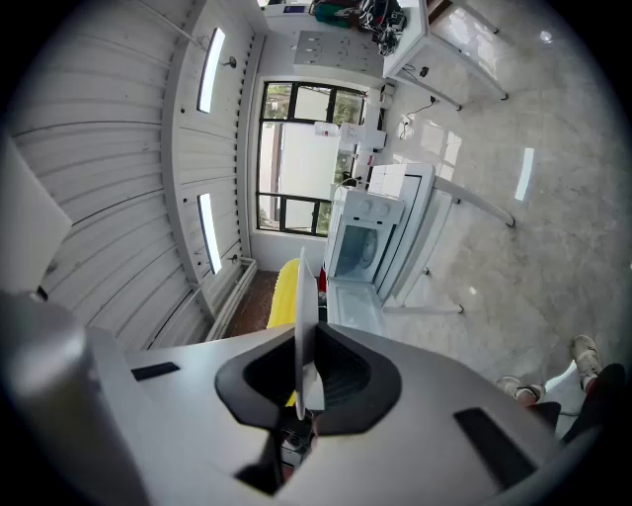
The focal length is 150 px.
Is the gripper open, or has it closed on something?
It looks closed on a thin, white, flat object held between its black fingers.
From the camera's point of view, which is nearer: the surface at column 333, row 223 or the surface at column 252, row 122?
surface at column 333, row 223
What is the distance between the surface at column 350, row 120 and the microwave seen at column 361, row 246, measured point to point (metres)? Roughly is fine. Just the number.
3.4
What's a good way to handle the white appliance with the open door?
Move its door gently by the edge, and make sure nothing is in the way before closing it.
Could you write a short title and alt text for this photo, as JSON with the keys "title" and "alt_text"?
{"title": "Gripper view of a bright room", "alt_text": "A sideways fisheye view past a grey and black gripper, showing a white appliance on a table, dark-framed windows, ceiling lights and a shiny pale floor."}
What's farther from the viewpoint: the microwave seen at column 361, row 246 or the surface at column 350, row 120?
surface at column 350, row 120
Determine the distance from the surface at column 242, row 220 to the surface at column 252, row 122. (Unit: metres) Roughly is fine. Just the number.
2.2
